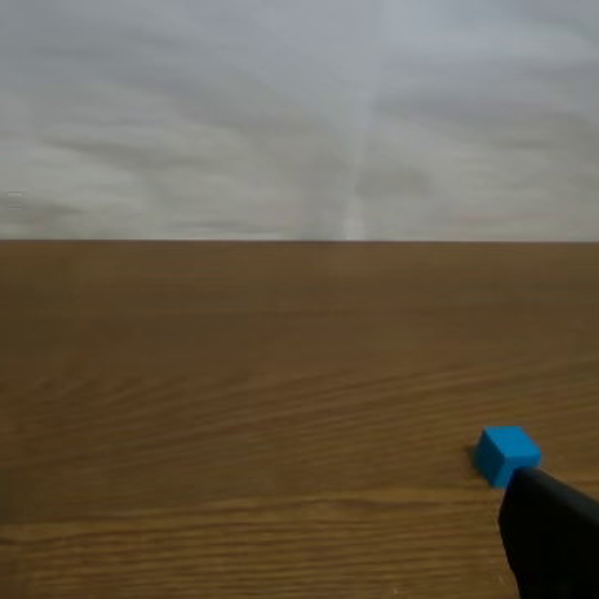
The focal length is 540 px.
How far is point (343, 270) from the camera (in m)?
0.609
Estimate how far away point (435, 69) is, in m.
0.590
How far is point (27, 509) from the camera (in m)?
0.302
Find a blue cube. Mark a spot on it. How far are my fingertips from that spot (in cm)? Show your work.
Where the fingertips would meet: at (237, 500), depth ≈ 9.6 cm
Blue cube: at (508, 451), depth ≈ 33.7 cm
Ahead = object depth − fingertip depth = 33.7 − 9.6 = 24.1 cm
Right of the fingertips ≈ 17.1 cm
Down from the fingertips ≈ 5.9 cm
Straight-line distance = √(ahead² + right² + down²) = √(24.1² + 17.1² + 5.9²) = 30.1 cm
